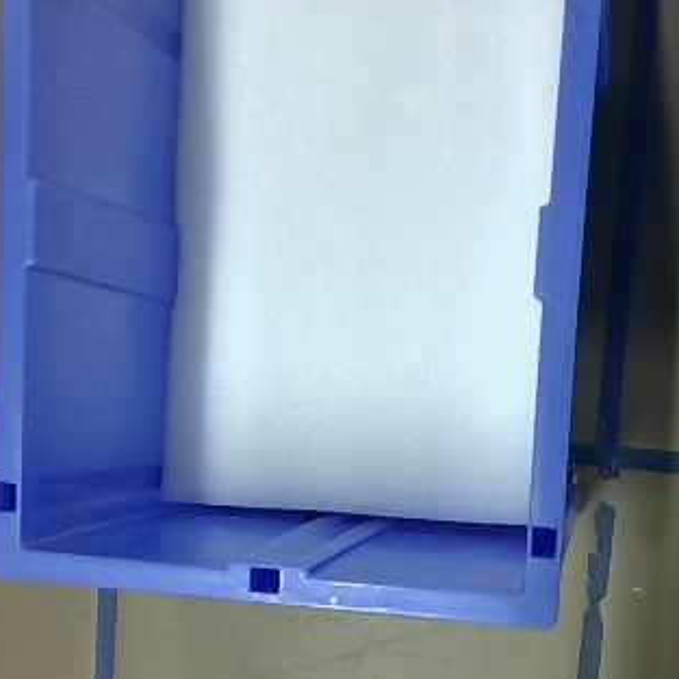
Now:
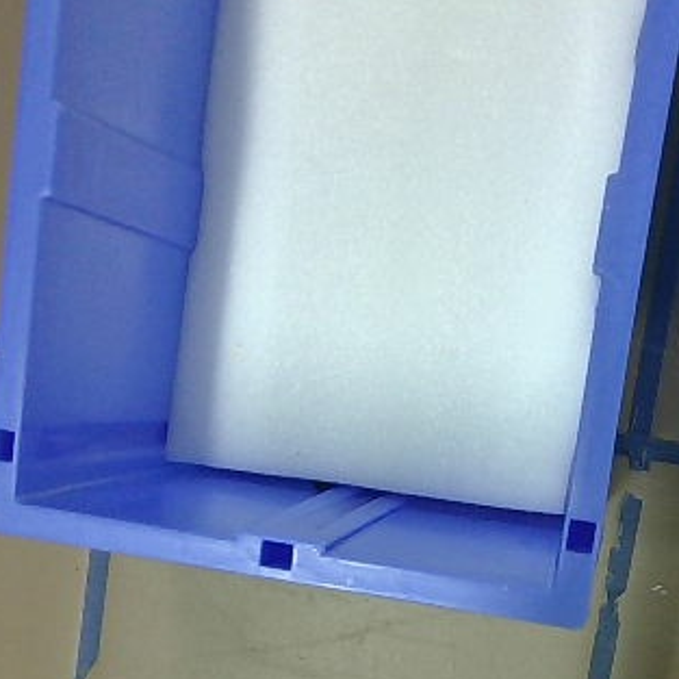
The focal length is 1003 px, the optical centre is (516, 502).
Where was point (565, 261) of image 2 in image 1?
[521, 286]
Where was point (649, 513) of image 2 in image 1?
[623, 518]
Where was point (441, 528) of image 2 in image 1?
[421, 546]
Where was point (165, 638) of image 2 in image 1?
[174, 671]
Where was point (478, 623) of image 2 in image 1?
[469, 635]
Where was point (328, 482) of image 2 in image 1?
[315, 511]
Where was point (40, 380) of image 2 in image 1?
[35, 435]
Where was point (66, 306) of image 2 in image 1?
[55, 365]
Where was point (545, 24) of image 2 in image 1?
[486, 68]
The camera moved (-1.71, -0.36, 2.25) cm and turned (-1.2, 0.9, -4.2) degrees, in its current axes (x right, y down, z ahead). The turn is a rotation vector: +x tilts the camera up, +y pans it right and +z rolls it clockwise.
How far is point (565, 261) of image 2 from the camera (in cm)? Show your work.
In image 1: (521, 286)
Lens distortion: small
With the camera's turn undone = (521, 286) rotated by (1.2, -0.9, 4.2) degrees = (522, 264)
Disparity in x = 522 − 565 = -43 px
Pixels from centre = 522 − 516 = 6 px
Depth = (focal length × move right − pixels from centre × move ahead) / disparity = (1003 × (-1.71) − 6 × 2.25) / (-43) = (-1715.13 − 13.5) / (-43) = -1728.63 / (-43) = 40.2 cm
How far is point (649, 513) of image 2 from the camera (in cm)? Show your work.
In image 1: (623, 518)
Lens distortion: small
With the camera's turn undone = (623, 518) rotated by (1.2, -0.9, 4.2) degrees = (606, 504)
Disparity in x = 606 − 649 = -43 px
Pixels from centre = 606 − 516 = 90 px
Depth = (focal length × move right − pixels from centre × move ahead) / disparity = (1003 × (-1.71) − 90 × 2.25) / (-43) = (-1715.13 − 202.5) / (-43) = -1917.63 / (-43) = 44.6 cm
